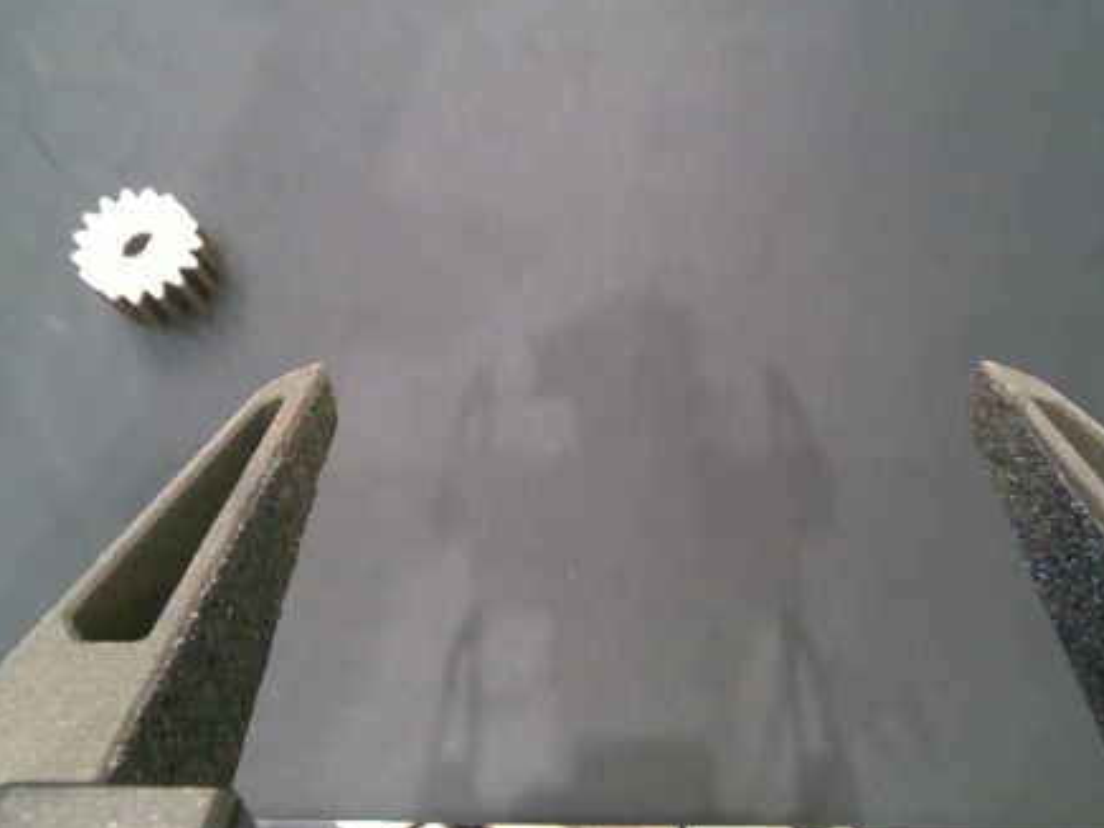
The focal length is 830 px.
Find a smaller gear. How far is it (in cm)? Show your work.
Location: (143, 257)
Opposite edges: (100, 209), (198, 308)
Size in the image = sqrt((198 - 100)^2 + (308 - 209)^2) = 139 px
True size ≈ 4.8 cm
Distance = focal length * true size / size in the image = 830 * 4.8 / 139 = 28.7 cm
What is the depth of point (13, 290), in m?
0.306
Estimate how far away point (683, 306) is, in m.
0.304
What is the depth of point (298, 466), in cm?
11.0
